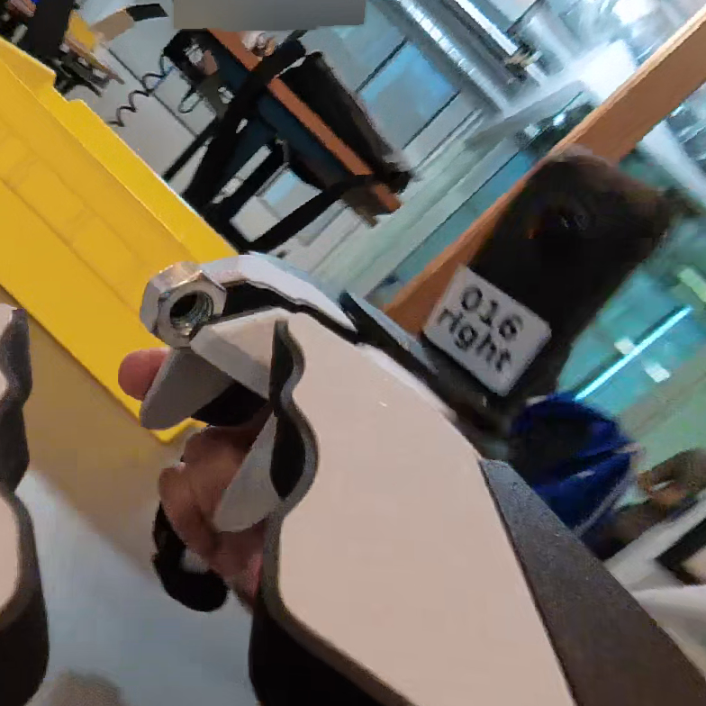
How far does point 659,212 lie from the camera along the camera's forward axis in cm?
25.3

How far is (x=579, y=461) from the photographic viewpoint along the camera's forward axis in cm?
235.9

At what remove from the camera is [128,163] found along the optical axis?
1.939ft

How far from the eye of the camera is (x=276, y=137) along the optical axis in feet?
5.81

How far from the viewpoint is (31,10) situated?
318.8 cm

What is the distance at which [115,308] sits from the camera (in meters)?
0.42

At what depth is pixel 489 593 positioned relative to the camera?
0.08 meters
